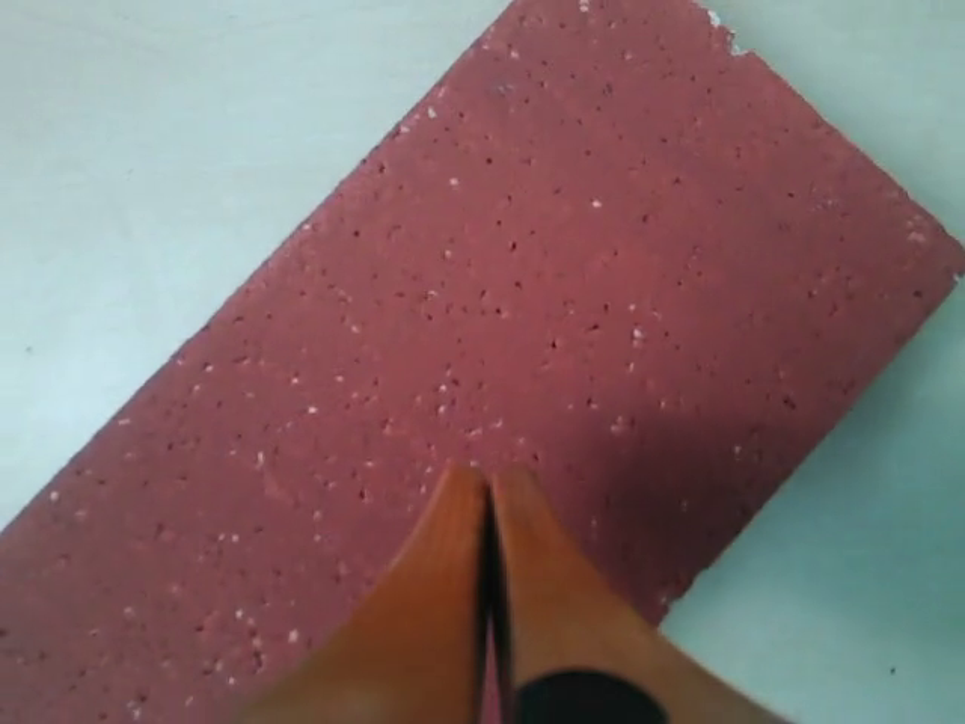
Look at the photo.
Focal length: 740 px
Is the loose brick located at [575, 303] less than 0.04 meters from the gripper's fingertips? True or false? False
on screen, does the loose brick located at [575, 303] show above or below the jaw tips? Above
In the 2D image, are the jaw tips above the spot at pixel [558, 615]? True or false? True
